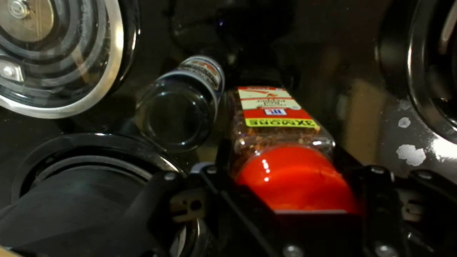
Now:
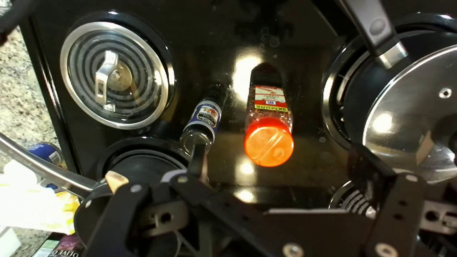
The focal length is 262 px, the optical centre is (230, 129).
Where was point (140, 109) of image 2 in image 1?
[73, 77]
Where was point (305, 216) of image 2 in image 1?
on the gripper
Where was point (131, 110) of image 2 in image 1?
[57, 80]
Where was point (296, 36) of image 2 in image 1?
out of view
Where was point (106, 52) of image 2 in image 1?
out of view
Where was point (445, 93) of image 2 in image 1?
out of view
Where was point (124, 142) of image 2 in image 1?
[54, 145]
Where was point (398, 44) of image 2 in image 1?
out of view
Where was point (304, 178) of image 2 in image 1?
hidden
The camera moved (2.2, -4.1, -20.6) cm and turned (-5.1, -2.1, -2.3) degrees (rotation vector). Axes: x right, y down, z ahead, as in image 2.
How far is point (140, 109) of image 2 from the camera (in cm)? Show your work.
In image 1: (73, 77)
Lens distortion: small
With the camera's turn undone = (73, 77) rotated by (5.1, 2.1, 2.3) degrees = (85, 47)
Shift in y = 47 - 109 = -62 px
Pixels from centre = 47 - 129 = -82 px
Depth = (focal length * move down - pixels from centre * move ahead) / shift = (262 * (-4.1) - (-82) * (-20.6)) / (-62) = (-1074.2 - 1689.2) / (-62) = -2763.4 / (-62) = 44.6 cm
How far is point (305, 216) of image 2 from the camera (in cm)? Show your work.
In image 1: it moves with the camera, so can't triangulate
Estimated depth: about 9.4 cm
